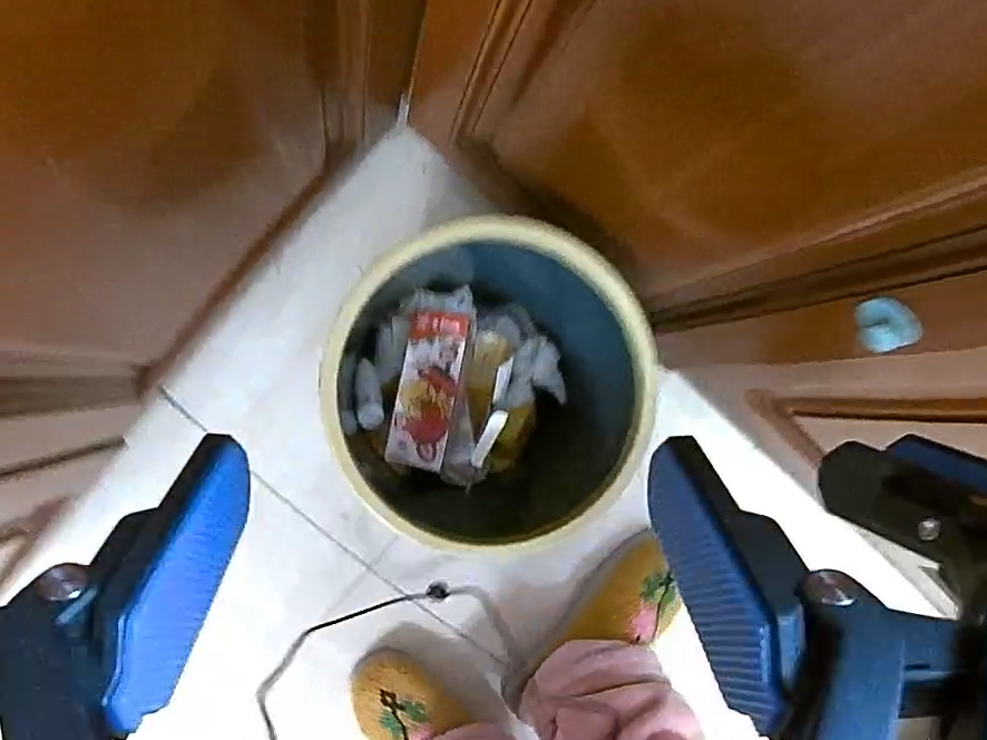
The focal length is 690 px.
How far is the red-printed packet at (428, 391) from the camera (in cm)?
58.2
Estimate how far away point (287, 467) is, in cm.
64.6
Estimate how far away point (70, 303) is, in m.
0.307
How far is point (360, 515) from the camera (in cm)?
65.1
